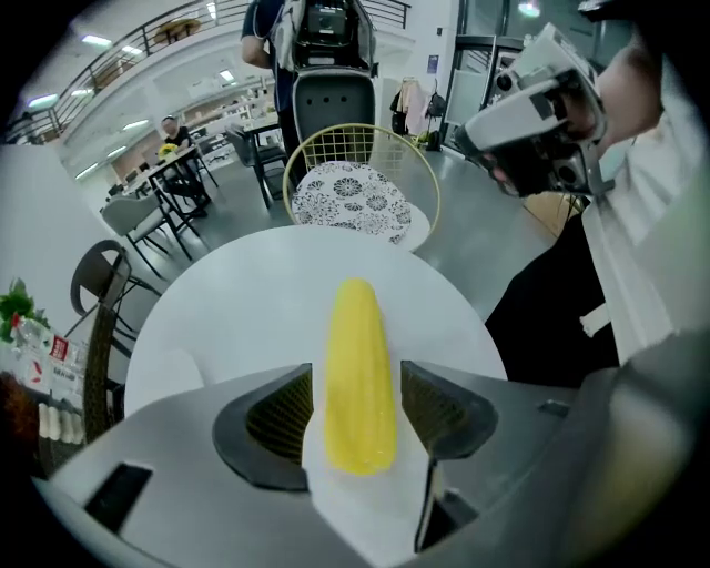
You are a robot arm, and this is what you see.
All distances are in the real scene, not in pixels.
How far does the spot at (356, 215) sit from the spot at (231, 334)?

50.4cm

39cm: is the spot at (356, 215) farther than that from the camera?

yes

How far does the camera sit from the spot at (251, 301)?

18.6cm

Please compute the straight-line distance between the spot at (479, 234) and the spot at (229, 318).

192.5cm

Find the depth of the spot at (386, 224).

54.9cm

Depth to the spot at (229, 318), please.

17.2cm

